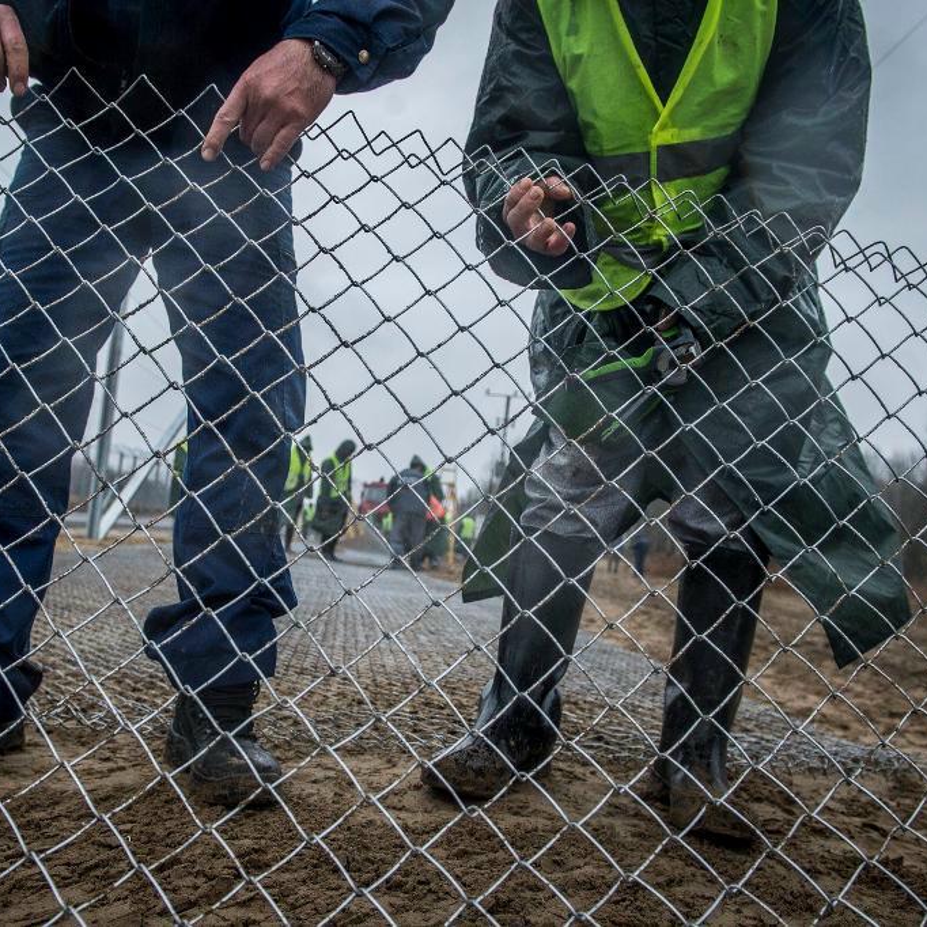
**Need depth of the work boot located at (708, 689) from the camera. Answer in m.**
1.375

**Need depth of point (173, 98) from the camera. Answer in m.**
1.415

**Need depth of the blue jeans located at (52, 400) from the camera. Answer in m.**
1.385

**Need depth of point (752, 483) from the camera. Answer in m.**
1.313

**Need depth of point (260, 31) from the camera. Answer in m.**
1.436

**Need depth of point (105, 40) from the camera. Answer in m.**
1.377

